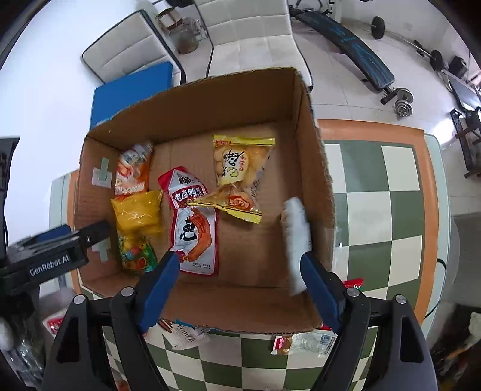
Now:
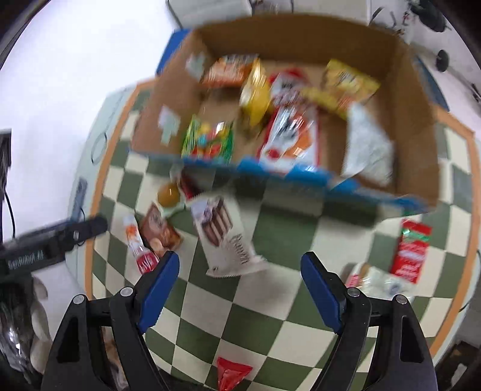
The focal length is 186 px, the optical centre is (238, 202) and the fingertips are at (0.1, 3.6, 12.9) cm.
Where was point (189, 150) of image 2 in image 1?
[124, 262]
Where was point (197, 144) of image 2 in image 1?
[128, 259]
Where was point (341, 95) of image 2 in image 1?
[228, 188]
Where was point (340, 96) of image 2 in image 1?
[227, 189]
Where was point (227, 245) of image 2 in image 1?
[176, 331]
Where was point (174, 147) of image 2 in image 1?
[114, 258]
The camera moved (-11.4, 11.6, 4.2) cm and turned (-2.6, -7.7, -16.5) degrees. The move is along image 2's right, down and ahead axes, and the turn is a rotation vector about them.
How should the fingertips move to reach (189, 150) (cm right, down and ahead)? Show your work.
In image 1: (124, 262)
Lens distortion: too large to triangulate
Depth by eye ≈ 28.1 cm
Right of the camera ≈ -7.9 cm
Down from the camera ≈ -8.3 cm
Offset = (right, down, depth) − fingertips = (-7.9, -8.3, 28.1) − (0.1, 3.6, 12.9) = (-8.0, -11.9, 15.2) cm
Would the fingertips close on that exact spot? no
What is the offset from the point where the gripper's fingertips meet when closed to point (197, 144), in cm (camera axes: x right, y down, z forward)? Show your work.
In image 1: (128, 259)
Lens distortion: too large to triangulate
Depth by eye ≈ 27.2 cm
Right of the camera ≈ -6.3 cm
Down from the camera ≈ -8.8 cm
Offset = (right, down, depth) − fingertips = (-6.3, -8.8, 27.2) − (0.1, 3.6, 12.9) = (-6.4, -12.4, 14.3) cm
Would the fingertips close on that exact spot? no
